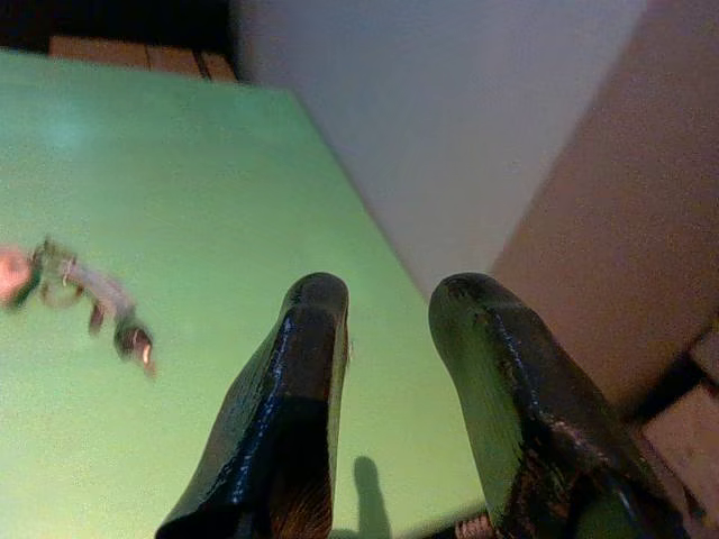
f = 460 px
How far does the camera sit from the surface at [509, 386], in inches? Approximately 2.5 in
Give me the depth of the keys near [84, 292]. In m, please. Approximately 0.309 m
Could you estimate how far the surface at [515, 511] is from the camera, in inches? Approximately 2.6 in
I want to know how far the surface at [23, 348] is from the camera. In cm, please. Approximately 27.2 cm
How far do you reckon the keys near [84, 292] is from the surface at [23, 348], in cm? Approximately 5.1 cm
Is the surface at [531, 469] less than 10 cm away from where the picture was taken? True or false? True
